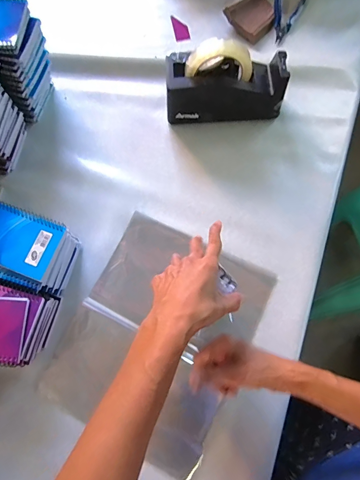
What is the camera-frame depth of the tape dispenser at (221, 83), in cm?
53.7
